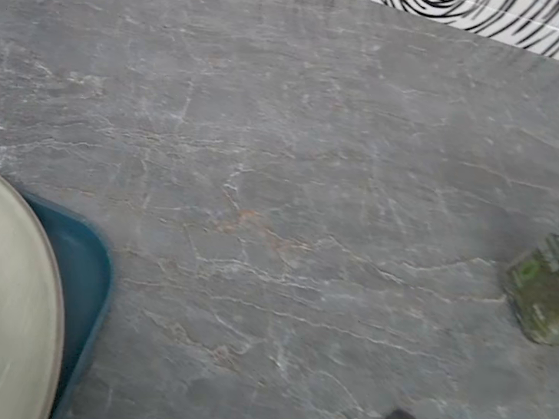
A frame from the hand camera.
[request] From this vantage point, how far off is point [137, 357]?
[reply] 9.7 inches
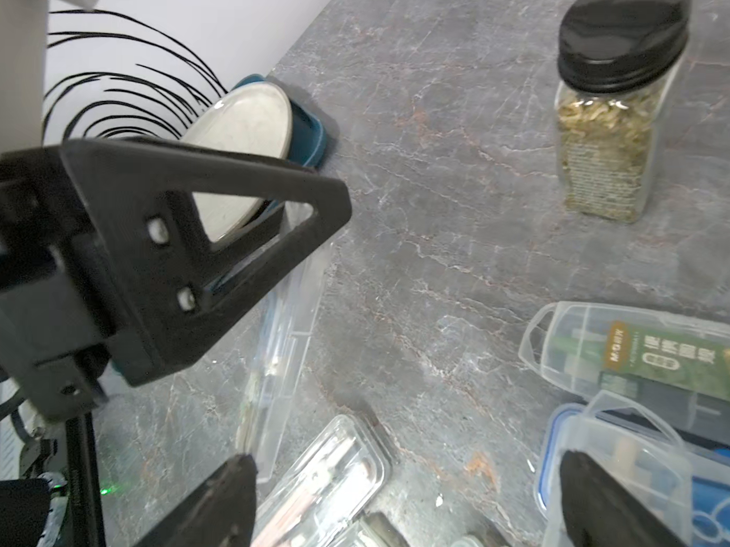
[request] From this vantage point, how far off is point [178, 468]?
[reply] 11.9 inches
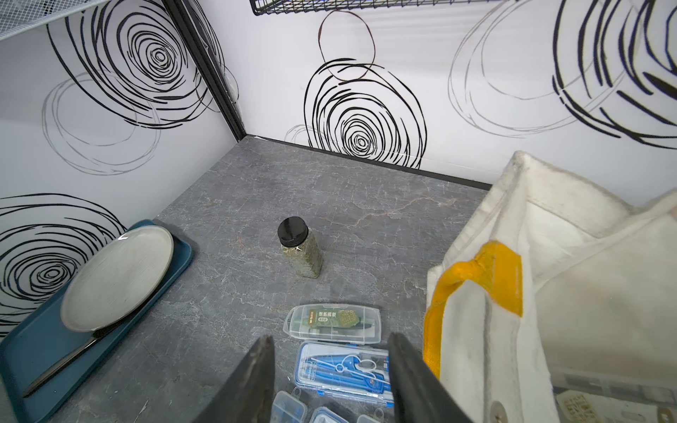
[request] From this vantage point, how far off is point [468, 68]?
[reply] 14.7 inches
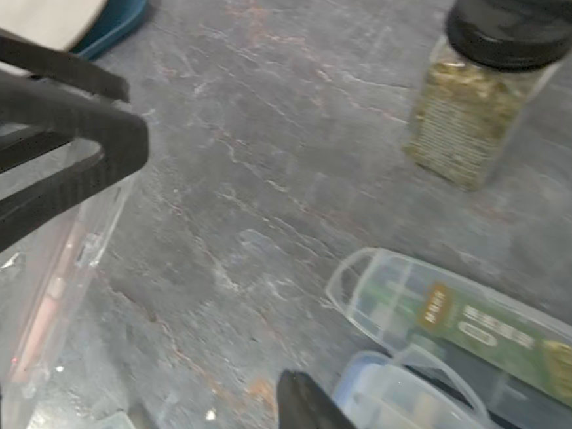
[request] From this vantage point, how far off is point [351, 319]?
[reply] 10.0 inches
